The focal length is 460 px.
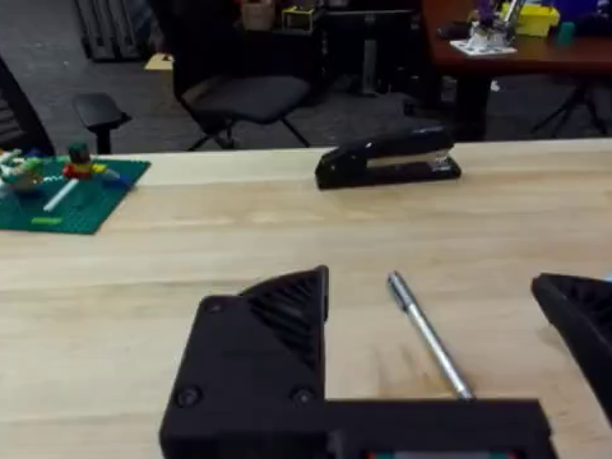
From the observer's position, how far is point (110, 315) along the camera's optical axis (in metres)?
0.425

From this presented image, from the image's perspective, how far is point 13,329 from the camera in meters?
0.418

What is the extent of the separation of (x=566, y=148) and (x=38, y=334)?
67.5 cm

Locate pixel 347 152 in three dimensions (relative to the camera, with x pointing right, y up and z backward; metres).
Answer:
(0.051, 0.094, -0.566)

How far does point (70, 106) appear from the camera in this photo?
3137mm

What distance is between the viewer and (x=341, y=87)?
3.319 metres

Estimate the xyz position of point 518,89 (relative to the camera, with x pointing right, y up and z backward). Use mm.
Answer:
(1462, 960, -3133)

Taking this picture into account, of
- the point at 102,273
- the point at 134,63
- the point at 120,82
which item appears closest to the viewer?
the point at 102,273

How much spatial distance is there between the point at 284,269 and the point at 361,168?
0.604 feet

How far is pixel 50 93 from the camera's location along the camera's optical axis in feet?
10.863

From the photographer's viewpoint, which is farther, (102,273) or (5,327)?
(102,273)

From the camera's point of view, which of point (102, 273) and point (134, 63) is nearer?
point (102, 273)

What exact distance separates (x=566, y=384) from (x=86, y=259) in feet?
1.508

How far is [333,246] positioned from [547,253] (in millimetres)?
221

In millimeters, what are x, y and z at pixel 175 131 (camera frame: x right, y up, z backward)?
(-763, 571, -2774)

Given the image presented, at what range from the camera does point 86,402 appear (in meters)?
0.357

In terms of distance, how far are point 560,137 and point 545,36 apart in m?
1.219

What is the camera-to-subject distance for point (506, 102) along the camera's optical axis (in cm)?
295.9

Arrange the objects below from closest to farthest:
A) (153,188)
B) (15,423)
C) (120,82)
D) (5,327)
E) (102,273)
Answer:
(15,423) < (5,327) < (102,273) < (153,188) < (120,82)

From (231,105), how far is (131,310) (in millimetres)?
1596

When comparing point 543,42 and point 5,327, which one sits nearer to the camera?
point 5,327

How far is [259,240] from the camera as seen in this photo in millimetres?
505

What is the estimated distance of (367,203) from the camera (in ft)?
1.814
